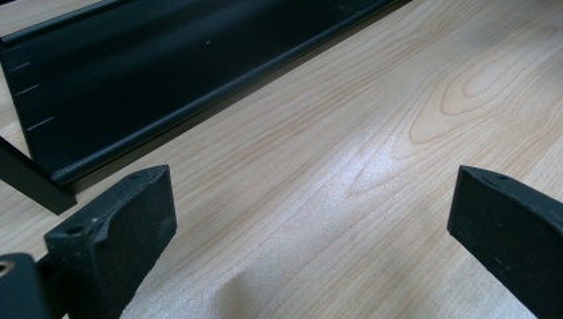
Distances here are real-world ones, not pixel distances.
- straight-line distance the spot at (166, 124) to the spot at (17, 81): 167 millimeters.
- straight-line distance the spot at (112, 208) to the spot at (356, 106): 186 millimeters.
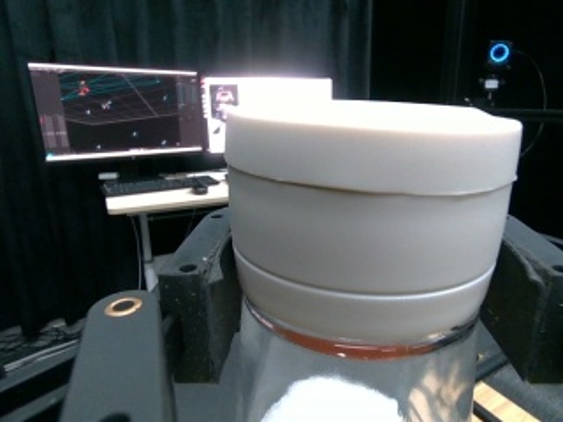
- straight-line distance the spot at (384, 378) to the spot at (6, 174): 2136 millimeters.
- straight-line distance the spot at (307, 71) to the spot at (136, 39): 926 millimeters.
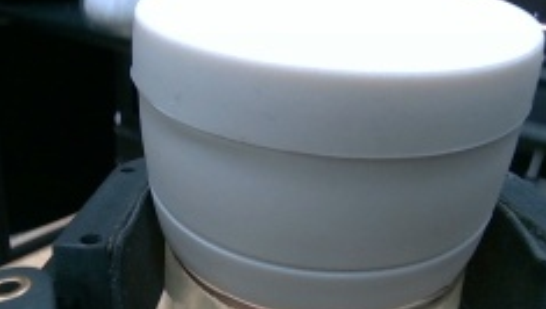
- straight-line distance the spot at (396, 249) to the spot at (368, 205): 9 millimeters.
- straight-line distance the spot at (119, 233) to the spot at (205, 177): 19 millimeters.
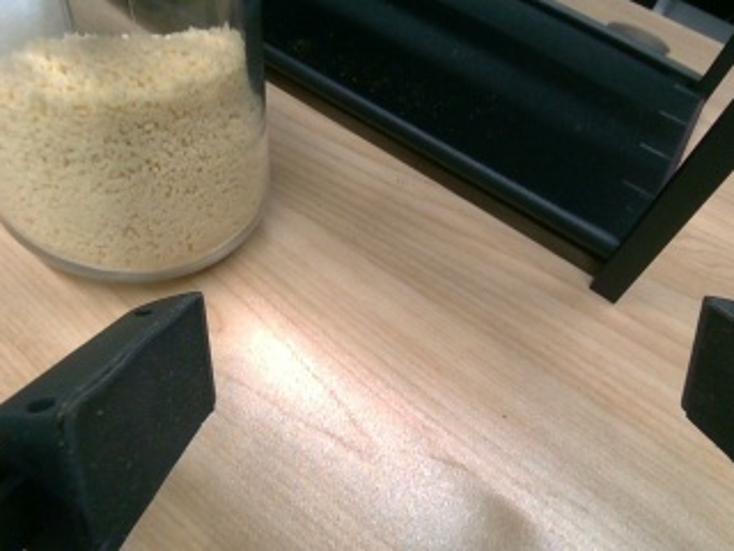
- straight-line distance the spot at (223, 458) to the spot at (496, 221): 110 millimeters.
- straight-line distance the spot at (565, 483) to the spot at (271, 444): 68 millimeters.
